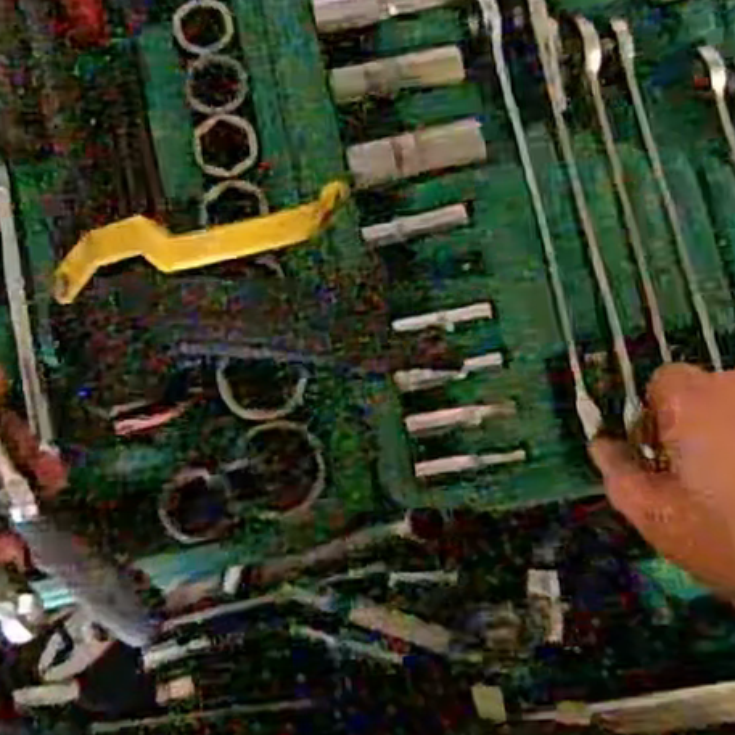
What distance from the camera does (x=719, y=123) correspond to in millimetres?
538

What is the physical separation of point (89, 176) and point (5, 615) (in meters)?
0.192

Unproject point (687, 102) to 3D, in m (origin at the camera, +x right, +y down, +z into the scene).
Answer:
(0.155, -0.129, 0.539)

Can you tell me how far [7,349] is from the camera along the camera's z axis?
504 millimetres

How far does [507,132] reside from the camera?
529 mm

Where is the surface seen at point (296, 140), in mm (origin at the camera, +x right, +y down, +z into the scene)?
(-33, -106, 510)

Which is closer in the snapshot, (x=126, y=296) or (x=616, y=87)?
(x=126, y=296)

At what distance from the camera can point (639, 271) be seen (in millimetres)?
531

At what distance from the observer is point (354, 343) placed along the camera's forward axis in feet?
1.691

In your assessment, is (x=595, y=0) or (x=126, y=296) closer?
(x=126, y=296)

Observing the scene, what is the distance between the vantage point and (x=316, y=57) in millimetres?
518

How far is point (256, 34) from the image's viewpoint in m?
0.509

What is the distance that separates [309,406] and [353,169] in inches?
4.38

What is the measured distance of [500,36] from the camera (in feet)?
1.726

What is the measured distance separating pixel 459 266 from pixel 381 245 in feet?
0.124

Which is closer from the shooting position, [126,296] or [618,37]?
[126,296]

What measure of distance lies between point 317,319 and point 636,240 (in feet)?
0.507

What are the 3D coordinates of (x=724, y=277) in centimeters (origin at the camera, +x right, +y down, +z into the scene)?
(16.6, -4.4, 53.6)

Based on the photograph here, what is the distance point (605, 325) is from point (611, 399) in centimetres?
3.4

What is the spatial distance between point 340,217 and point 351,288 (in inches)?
1.30

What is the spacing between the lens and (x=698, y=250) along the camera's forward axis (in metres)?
0.535
